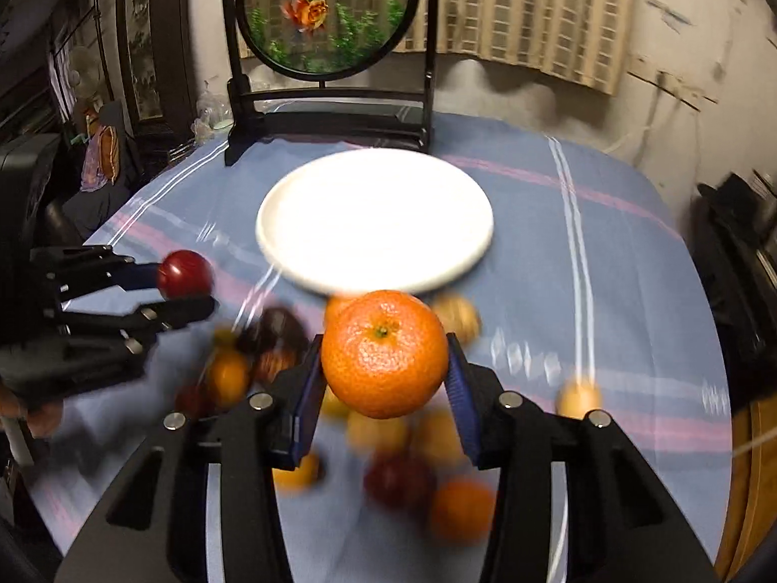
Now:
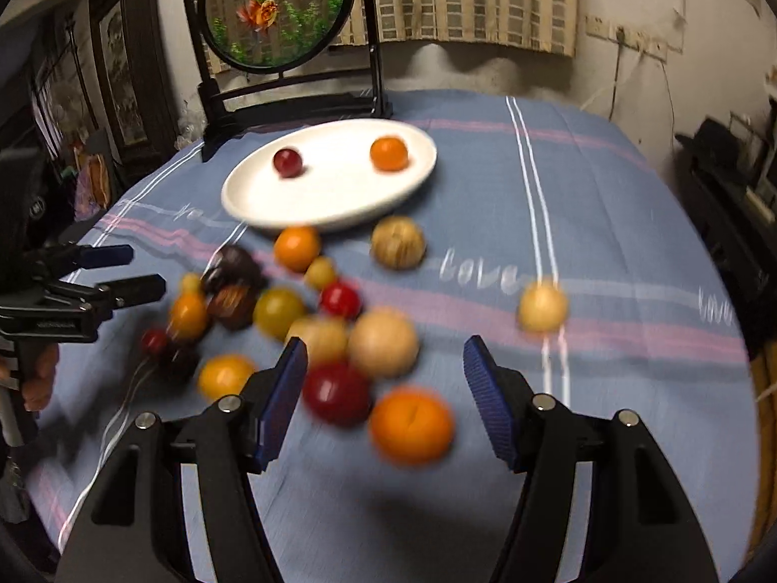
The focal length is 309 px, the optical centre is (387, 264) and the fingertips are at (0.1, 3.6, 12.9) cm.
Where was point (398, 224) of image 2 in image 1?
[456, 304]
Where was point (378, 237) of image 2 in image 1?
[435, 314]
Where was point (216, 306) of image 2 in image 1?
[260, 374]
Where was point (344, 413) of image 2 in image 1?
[404, 499]
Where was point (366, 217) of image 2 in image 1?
[421, 289]
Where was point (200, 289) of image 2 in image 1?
[238, 345]
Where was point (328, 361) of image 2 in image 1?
[391, 451]
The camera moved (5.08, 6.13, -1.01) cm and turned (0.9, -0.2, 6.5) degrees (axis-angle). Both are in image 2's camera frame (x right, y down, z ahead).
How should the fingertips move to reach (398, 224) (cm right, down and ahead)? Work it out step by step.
In image 1: (456, 304)
Lens distortion: small
Corrected for the turn = (456, 304) rotated by (-0.9, 0.2, -6.5) degrees = (462, 301)
Disparity in y = 301 - 224 = 77 px
Pixels from centre = 301 - 264 = 37 px
Depth = (focal length * move down - pixels from centre * move ahead) / disparity = (309 * 6.13 - 37 * (-1.01)) / 77 = (1894.17 - (-37.37)) / 77 = 1931.54 / 77 = 25.1 cm
Right of the camera = (x - centre x) * depth / focal length = (398 - 387) * 25.1 / 309 = 0.9 cm
Down from the camera = (y - centre y) * depth / focal length = (224 - 264) * 25.1 / 309 = -3.2 cm
Offset = (right, down, depth) - fingertips = (0.9, -3.2, 25.1) - (0.1, 3.6, 12.9) = (0.8, -6.8, 12.2) cm
Would closing now pinch that exact spot? no
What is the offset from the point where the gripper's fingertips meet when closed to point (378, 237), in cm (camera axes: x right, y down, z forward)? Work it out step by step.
In image 1: (435, 314)
Lens distortion: small
Corrected for the turn = (435, 314) rotated by (-0.9, 0.2, -6.5) degrees = (442, 313)
Disparity in y = 313 - 237 = 76 px
Pixels from centre = 313 - 264 = 49 px
Depth = (focal length * move down - pixels from centre * move ahead) / disparity = (309 * 6.13 - 49 * (-1.01)) / 76 = (1894.17 - (-49.49)) / 76 = 1943.66 / 76 = 25.6 cm
Right of the camera = (x - centre x) * depth / focal length = (378 - 387) * 25.6 / 309 = -0.7 cm
Down from the camera = (y - centre y) * depth / focal length = (237 - 264) * 25.6 / 309 = -2.2 cm
Offset = (right, down, depth) - fingertips = (-0.7, -2.2, 25.6) - (0.1, 3.6, 12.9) = (-0.8, -5.8, 12.7) cm
Would closing now pinch that exact spot? no
